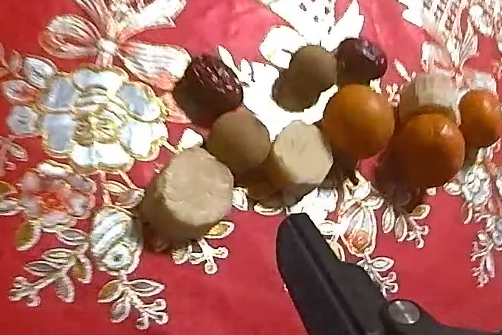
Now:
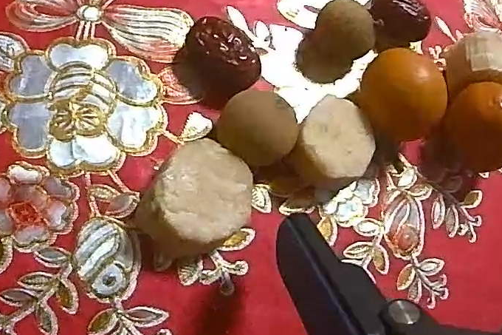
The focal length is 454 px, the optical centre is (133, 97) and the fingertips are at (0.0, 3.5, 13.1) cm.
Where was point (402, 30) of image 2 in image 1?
[362, 71]
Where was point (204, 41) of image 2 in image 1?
[199, 72]
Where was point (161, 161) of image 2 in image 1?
[162, 166]
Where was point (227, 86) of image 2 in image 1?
[216, 110]
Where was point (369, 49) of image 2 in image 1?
[332, 85]
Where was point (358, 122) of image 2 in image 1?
[319, 141]
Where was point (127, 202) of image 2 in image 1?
[133, 196]
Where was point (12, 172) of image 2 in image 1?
[42, 168]
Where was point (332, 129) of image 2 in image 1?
[298, 145]
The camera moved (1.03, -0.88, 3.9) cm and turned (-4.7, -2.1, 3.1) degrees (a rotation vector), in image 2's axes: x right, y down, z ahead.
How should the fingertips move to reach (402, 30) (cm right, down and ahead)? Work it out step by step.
Same point in image 1: (362, 71)
Lens distortion: too large to triangulate
Depth by eye ≈ 16.1 cm
Right of the camera ≈ 11.0 cm
Down from the camera ≈ -2.7 cm
Offset = (right, down, depth) − fingertips = (11.0, -2.7, 16.1) − (0.0, 3.5, 13.1) = (11.0, -6.2, 3.0) cm
Would the fingertips close on that exact spot? no
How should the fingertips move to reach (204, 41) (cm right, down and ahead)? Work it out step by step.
Same point in image 1: (199, 72)
Lens distortion: too large to triangulate
Depth by eye ≈ 14.9 cm
Right of the camera = (x − centre x) × depth / focal length = (204 − 133) × 14.9 / 454 = 2.3 cm
Down from the camera = (y − centre y) × depth / focal length = (41 − 97) × 14.9 / 454 = -1.8 cm
Offset = (right, down, depth) − fingertips = (2.3, -1.8, 14.9) − (0.0, 3.5, 13.1) = (2.3, -5.3, 1.8) cm
Would the fingertips close on that exact spot? no
